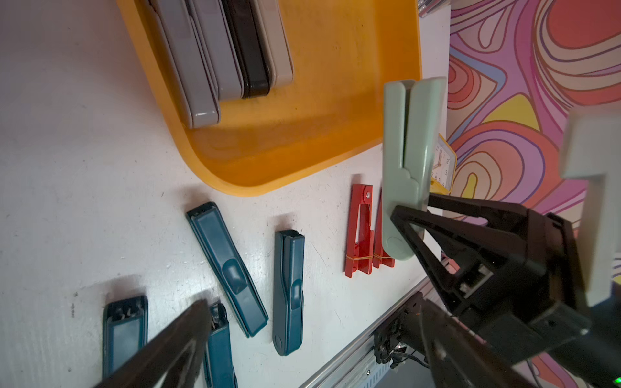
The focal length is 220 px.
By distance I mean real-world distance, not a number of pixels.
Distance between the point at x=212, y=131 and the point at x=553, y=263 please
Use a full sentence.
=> distance from the point at x=212, y=131 to the point at x=553, y=263 is roughly 27.2 centimeters
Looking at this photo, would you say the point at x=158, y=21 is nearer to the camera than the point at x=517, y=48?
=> yes
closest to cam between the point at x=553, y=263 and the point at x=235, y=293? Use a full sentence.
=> Depth-wise, of the point at x=553, y=263 and the point at x=235, y=293, the nearer is the point at x=553, y=263.
